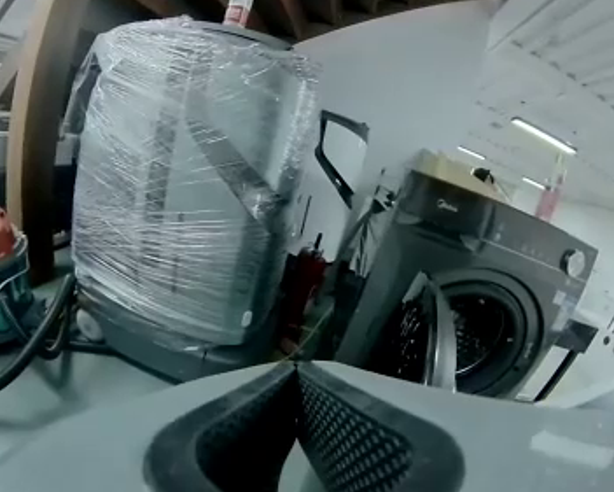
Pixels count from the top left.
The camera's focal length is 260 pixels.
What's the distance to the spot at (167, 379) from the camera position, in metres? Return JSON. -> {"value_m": 0.77}
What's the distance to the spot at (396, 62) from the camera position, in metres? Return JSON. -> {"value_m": 1.60}
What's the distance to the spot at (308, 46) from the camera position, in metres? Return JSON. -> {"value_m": 1.61}
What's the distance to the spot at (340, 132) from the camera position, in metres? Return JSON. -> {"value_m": 1.34}
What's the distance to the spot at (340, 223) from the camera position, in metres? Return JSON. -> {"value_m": 1.48}
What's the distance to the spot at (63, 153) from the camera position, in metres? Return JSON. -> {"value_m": 0.97}
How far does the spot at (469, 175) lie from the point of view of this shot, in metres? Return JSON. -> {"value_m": 1.35}
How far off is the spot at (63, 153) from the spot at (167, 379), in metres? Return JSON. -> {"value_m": 1.19}
